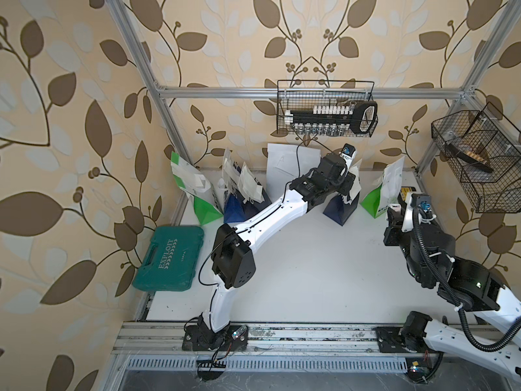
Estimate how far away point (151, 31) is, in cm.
80.2
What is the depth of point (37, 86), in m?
0.524
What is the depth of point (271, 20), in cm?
76.9
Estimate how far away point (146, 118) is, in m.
0.912
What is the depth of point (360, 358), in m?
0.721
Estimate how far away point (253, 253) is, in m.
0.519
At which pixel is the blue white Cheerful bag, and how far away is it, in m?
(231, 169), 0.947 m
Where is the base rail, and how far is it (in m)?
(270, 347), 0.740 m
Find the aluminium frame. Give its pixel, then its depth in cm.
(470, 94), 89.8 cm
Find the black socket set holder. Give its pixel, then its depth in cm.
(359, 116), 84.8 cm
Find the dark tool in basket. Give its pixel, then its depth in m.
(466, 152), 0.761 m
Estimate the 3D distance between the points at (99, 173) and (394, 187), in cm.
100.8
